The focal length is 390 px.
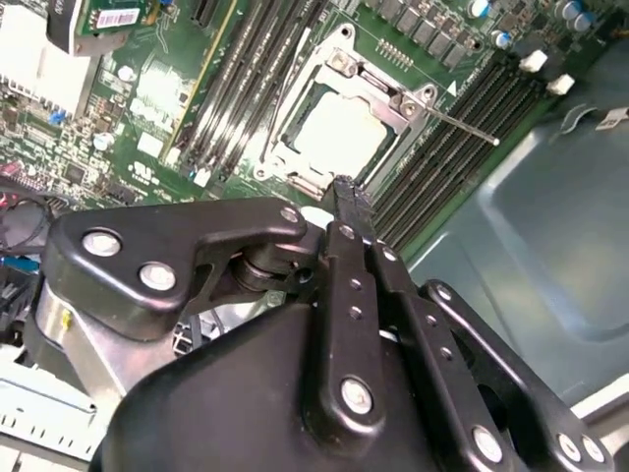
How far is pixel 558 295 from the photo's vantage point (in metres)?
0.160

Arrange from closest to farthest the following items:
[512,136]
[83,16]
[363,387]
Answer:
[363,387] → [83,16] → [512,136]

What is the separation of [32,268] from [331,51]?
25.7 cm

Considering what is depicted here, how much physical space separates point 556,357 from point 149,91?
0.780 ft

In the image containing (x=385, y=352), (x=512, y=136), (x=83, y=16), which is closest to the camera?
(x=385, y=352)

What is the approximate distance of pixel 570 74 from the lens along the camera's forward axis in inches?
8.19

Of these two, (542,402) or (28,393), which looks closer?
(542,402)

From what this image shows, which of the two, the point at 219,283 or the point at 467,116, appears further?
the point at 467,116

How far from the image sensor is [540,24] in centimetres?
19.6

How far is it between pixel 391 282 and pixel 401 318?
0.016m

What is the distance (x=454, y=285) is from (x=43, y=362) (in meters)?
0.196

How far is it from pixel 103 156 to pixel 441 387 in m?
0.244

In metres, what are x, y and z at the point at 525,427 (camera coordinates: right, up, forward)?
(0.047, -0.043, 0.085)

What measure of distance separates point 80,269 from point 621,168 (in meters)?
0.200

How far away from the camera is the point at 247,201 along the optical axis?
10.9 cm

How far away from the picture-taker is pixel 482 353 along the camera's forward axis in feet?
0.337

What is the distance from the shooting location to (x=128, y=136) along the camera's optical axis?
23.6cm

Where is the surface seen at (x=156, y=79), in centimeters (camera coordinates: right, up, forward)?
(-8.8, 8.7, 21.8)

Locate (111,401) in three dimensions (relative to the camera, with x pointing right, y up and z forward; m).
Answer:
(-0.034, -0.028, 0.065)

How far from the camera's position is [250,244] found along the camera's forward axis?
0.100m

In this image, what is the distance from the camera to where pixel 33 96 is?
21.9 cm

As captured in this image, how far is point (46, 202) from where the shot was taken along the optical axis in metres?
0.257

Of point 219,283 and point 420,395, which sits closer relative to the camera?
point 420,395
